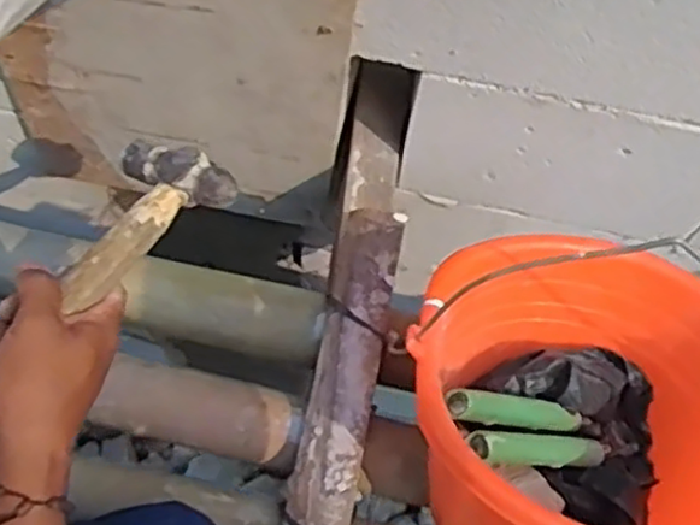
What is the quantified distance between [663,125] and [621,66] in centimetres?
8.3

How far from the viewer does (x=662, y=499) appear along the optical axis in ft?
1.906

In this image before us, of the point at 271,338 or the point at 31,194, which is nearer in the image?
the point at 271,338

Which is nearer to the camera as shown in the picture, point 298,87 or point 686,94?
point 686,94

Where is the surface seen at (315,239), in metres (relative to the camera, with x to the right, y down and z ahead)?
(-0.046, -0.031, 1.095)

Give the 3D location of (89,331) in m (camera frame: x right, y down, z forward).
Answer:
(-0.158, 0.042, 0.500)

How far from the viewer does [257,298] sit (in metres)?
0.668

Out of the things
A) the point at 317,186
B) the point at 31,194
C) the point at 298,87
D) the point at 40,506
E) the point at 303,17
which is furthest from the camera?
the point at 31,194

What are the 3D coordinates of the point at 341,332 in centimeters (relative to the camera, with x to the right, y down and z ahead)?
(-0.7, 5.4, 63.3)

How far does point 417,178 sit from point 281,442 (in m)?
0.352

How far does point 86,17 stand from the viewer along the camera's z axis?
2.241 ft

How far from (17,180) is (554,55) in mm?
698

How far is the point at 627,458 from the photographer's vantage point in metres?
0.611

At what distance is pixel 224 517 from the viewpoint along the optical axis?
1.989ft

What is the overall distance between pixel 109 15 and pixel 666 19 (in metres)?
0.427

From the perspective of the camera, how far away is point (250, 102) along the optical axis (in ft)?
2.443

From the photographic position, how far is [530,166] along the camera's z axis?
778 mm

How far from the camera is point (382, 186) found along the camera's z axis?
0.789 metres

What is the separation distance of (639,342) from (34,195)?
2.582 ft

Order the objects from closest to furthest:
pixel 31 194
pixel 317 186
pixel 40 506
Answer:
pixel 40 506
pixel 317 186
pixel 31 194

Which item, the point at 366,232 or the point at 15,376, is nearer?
the point at 15,376

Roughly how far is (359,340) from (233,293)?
11.5 centimetres

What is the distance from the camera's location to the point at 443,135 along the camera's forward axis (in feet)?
2.759
